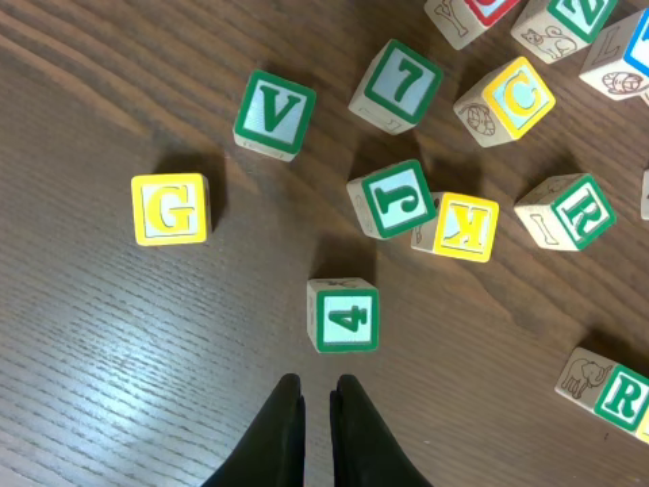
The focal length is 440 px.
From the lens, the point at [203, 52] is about 0.21 m away.
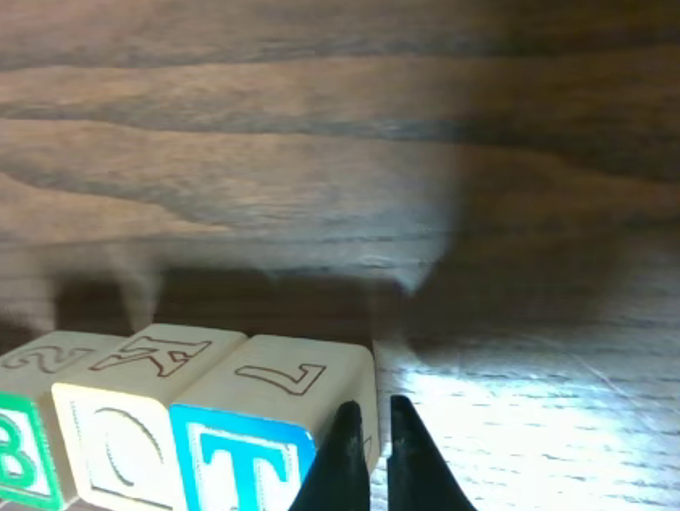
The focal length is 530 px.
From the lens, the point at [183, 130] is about 0.12 m away.
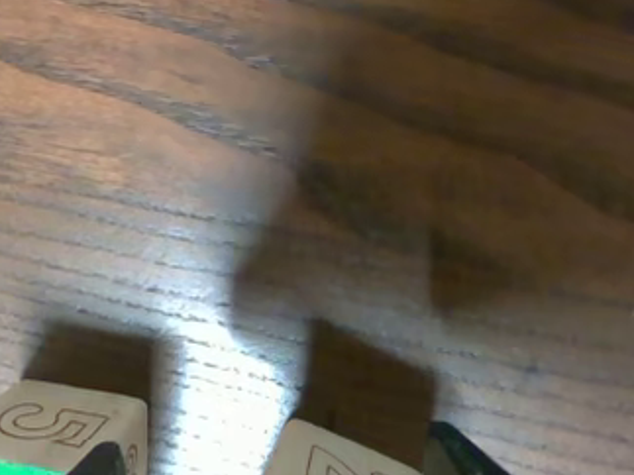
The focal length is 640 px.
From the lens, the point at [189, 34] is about 0.12 m away.
